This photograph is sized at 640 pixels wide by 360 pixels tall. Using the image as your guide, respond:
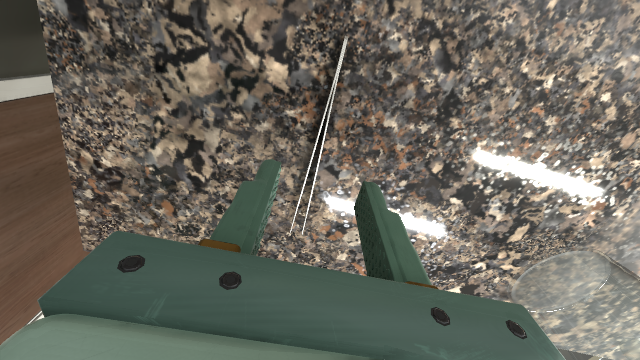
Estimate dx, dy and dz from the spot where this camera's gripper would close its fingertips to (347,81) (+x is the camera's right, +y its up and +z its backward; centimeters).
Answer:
(2.0, 7.3, -2.7)

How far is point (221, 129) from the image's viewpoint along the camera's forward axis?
19.6 cm

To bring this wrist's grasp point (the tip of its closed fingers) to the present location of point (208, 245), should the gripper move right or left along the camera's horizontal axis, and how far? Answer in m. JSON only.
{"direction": "left", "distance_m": 0.032}

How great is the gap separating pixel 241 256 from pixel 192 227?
20.9cm

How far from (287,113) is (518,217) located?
0.751ft

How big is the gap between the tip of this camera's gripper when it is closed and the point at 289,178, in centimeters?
6.9

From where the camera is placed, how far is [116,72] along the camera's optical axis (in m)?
0.18

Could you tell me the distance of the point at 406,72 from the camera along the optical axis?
0.18 metres

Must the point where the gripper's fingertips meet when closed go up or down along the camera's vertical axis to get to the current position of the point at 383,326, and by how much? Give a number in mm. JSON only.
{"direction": "down", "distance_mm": 29}

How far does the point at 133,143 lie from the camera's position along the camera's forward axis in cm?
20.2

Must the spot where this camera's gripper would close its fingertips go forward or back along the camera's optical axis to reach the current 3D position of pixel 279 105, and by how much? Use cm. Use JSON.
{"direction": "forward", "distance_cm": 3.5}

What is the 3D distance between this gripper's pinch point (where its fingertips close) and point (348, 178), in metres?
0.07

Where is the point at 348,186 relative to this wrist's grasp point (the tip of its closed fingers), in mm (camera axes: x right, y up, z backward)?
(25, -2, -67)

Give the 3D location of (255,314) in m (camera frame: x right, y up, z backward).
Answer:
(-0.013, -0.027, -0.051)

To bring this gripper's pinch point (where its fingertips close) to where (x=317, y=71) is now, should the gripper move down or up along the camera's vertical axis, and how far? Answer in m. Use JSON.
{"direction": "up", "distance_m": 0.079}

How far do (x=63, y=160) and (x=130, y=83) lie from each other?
1.02m

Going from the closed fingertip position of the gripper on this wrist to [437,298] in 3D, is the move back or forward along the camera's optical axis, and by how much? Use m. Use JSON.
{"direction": "back", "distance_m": 0.087}

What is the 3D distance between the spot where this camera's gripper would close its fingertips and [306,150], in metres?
0.06

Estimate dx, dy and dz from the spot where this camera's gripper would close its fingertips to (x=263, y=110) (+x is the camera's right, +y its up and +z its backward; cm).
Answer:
(-4.2, 5.5, -3.7)

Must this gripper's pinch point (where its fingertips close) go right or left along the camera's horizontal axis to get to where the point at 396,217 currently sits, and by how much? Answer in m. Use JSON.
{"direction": "right", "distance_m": 0.037}
